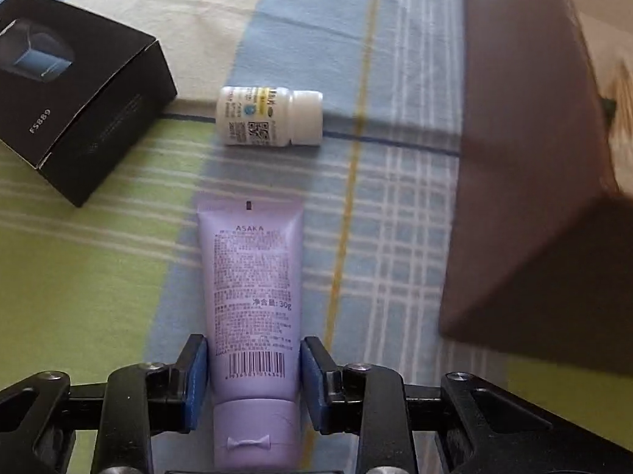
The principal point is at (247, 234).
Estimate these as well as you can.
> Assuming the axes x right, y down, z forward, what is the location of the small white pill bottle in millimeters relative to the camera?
(0, -54, 193)
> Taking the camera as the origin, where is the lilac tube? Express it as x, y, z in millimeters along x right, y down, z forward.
(-1, 1, 146)
